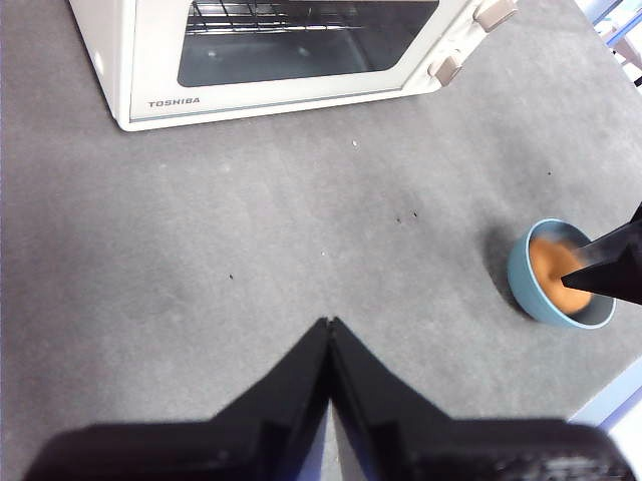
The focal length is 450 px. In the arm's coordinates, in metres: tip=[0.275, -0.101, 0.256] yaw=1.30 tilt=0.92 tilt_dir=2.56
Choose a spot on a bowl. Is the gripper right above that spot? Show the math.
Bowl: pixel (557, 276)
Spot straight below the gripper: (205, 438)
Offset right in the image ≈ 0.324 m
Offset up in the image ≈ 0.156 m
Image right, in the arm's axes = (cos(yaw), sin(yaw)) = (cos(1.30), sin(1.30)) = (0.267, 0.964)
Image up, in the arm's axes = (-sin(yaw), cos(yaw)) = (-0.964, 0.267)
Move = offset right × image right + offset up × image up = 0.324 × (0.267, 0.964) + 0.156 × (-0.964, 0.267) = (-0.064, 0.354) m
Goal = tip + move = (0.275, -0.101) + (-0.064, 0.354) = (0.211, 0.253) m
Distance to move = √((-0.064)² + 0.354²) = 0.360 m
Lined up (within 0.02 m)? 0.360 ≥ 0.02, so no
